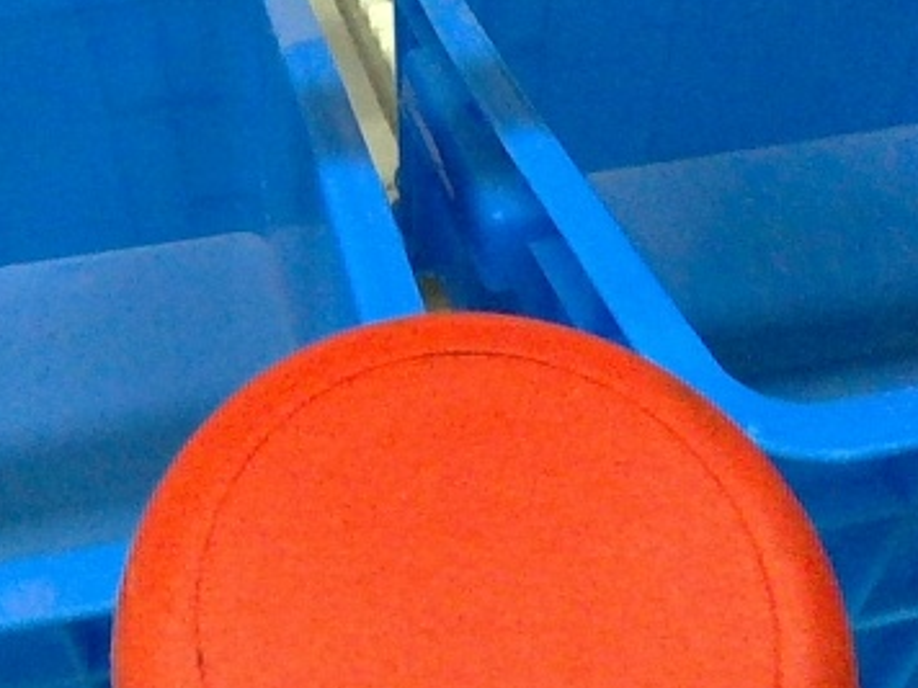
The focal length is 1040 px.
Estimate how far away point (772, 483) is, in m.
0.070
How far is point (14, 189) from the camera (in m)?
0.475
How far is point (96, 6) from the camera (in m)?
0.426
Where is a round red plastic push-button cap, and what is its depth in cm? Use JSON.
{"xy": [486, 630], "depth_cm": 6.6}
